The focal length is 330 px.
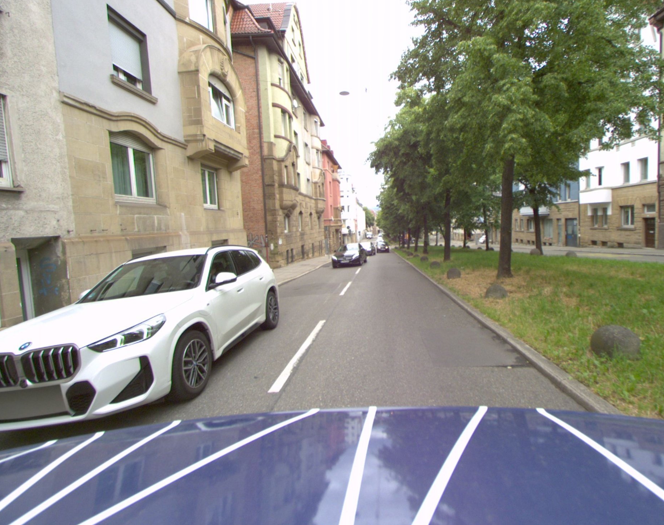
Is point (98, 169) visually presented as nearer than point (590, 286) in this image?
No

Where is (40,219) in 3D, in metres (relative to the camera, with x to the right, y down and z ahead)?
(-5.58, -0.88, 7.13)

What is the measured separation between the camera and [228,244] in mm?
14723

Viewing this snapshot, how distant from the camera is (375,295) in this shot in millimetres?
9708

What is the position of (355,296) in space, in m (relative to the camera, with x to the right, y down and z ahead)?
(0.77, 0.99, 9.81)

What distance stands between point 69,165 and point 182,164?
4.18 m

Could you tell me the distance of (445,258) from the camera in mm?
19418

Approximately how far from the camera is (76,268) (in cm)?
782

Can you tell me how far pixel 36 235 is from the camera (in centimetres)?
708

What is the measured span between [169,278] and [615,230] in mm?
30263

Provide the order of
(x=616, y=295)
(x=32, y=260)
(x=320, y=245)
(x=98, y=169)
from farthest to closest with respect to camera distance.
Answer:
1. (x=320, y=245)
2. (x=98, y=169)
3. (x=32, y=260)
4. (x=616, y=295)

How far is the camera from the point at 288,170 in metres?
22.2

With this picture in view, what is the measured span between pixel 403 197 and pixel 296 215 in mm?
9899

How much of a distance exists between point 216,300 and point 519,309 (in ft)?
17.3

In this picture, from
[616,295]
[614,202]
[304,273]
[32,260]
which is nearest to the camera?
[616,295]

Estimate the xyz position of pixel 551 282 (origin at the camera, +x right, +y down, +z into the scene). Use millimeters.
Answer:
(5806, 539, 7964)

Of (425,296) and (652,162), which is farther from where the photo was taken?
(652,162)

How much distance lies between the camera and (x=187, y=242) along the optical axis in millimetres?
11777

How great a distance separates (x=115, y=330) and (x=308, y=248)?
25961 mm

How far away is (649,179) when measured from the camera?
1948 centimetres

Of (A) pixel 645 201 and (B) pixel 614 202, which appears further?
(B) pixel 614 202

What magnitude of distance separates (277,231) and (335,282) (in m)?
8.96

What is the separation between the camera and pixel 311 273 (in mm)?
19101
